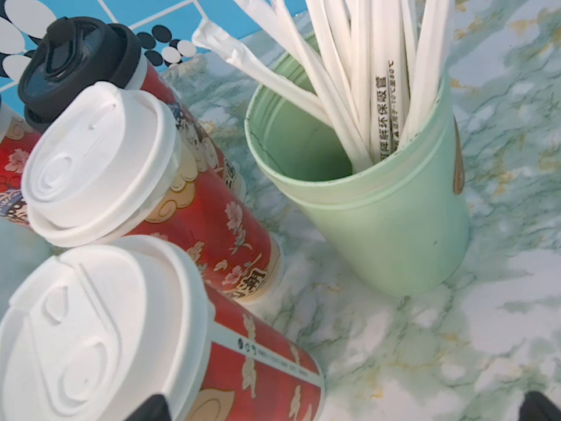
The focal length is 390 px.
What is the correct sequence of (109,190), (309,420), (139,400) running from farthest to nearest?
(309,420) > (109,190) > (139,400)

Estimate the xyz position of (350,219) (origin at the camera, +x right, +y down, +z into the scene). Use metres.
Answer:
(0.037, 0.004, 0.194)

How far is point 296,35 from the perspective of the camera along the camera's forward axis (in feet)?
0.674

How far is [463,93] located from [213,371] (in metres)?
0.305

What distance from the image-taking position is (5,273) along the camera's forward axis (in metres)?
0.490

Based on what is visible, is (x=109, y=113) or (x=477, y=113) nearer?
(x=109, y=113)

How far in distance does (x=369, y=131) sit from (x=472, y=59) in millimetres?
194

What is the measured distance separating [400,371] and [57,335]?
201 mm

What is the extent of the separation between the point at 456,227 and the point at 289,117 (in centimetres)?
12.5

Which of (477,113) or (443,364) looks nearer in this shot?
(443,364)

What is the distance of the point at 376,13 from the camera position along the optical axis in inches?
7.76

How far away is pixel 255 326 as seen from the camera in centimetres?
19.8

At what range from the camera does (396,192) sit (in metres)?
0.179

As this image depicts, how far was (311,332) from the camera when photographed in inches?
11.80

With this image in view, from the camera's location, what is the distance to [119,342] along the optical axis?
0.471ft

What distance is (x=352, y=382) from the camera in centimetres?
27.0

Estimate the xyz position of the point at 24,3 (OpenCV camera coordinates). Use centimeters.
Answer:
(-30.6, -23.6, 51.2)

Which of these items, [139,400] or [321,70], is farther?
[321,70]

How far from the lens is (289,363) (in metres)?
0.223

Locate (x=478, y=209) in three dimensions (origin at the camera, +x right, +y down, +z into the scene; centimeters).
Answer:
(15.4, -0.1, 28.2)

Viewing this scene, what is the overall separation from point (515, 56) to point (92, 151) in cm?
34.7

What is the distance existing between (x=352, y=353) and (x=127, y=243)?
0.584 feet

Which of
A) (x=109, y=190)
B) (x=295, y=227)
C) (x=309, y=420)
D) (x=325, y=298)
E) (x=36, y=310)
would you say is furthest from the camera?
(x=295, y=227)
